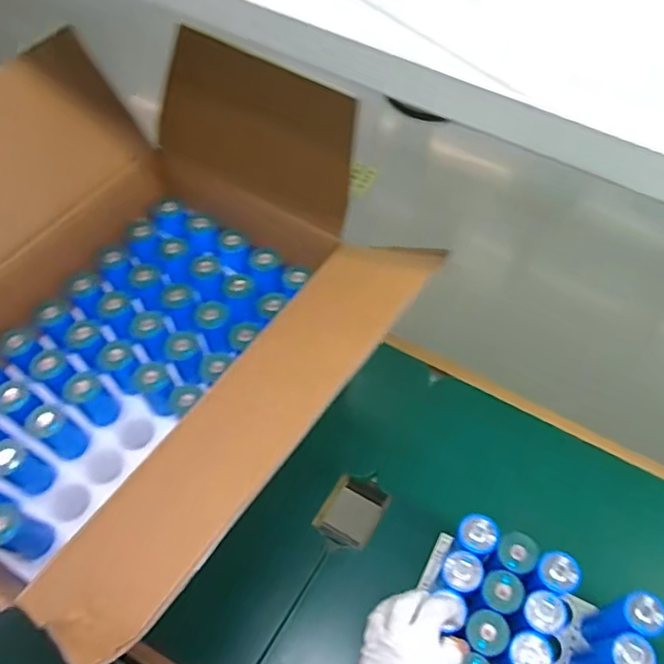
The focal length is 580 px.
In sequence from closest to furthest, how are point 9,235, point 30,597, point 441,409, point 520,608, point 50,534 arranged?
point 30,597 < point 520,608 < point 50,534 < point 9,235 < point 441,409

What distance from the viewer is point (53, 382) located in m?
0.666

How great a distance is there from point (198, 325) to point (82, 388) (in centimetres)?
14.7

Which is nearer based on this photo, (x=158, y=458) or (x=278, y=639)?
(x=158, y=458)

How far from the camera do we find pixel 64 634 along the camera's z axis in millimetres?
416

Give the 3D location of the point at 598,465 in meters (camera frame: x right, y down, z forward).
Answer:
(0.360, 0.181, 0.747)

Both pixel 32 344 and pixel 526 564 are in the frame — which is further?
pixel 32 344

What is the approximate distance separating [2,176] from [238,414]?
0.418 meters

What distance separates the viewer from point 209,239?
0.777m

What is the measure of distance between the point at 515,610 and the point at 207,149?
633mm

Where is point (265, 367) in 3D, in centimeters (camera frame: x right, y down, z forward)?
(-6.0, 3.6, 55.1)

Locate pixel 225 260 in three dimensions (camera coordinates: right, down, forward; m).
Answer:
(-0.129, -0.084, 0.756)

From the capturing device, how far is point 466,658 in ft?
1.625

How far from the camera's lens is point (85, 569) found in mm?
456

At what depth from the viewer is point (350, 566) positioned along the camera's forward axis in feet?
2.441

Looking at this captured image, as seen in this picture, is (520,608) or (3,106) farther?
(3,106)

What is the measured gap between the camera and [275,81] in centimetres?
70.4

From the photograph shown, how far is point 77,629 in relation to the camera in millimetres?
415

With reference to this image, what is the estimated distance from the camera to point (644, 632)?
50.2 cm

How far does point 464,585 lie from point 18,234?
2.158 feet

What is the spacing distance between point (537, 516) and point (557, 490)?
4.6 centimetres

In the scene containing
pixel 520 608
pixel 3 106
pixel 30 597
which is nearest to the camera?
pixel 30 597

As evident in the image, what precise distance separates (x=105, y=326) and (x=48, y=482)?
201 mm
